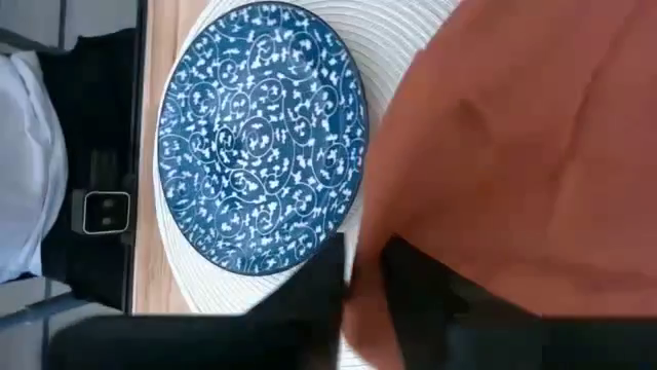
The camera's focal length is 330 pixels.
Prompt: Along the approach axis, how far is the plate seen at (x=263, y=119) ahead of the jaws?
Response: 173 mm.

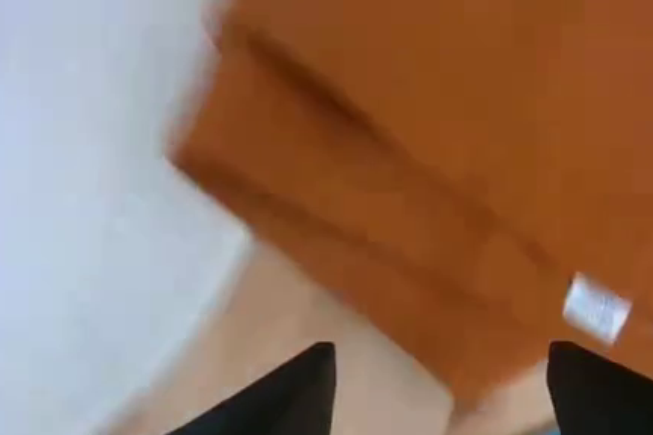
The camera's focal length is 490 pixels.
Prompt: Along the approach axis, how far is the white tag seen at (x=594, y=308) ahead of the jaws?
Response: 71 mm.

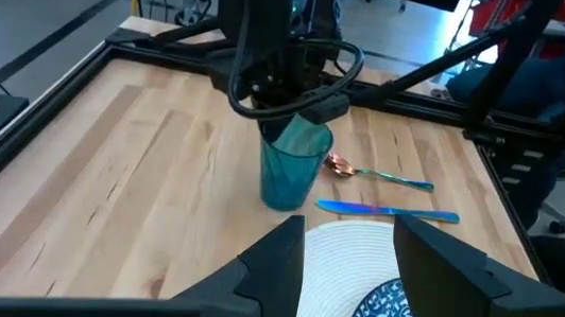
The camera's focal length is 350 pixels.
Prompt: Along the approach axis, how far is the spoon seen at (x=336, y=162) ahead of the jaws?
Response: 427 mm.

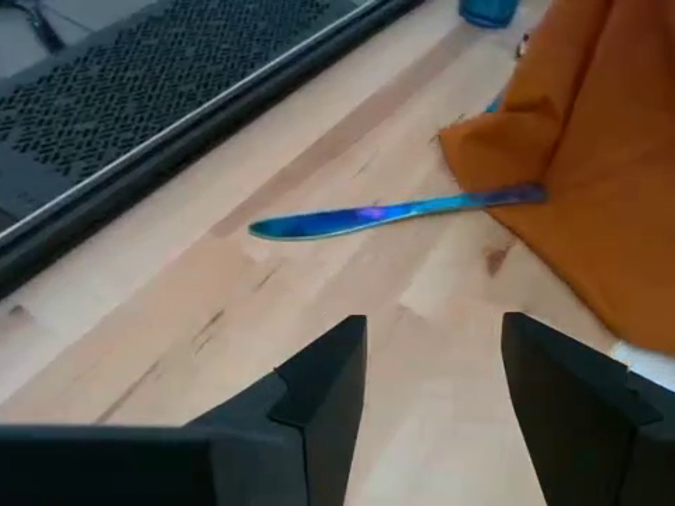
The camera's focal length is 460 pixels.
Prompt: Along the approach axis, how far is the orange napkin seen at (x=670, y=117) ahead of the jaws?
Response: 208 mm.

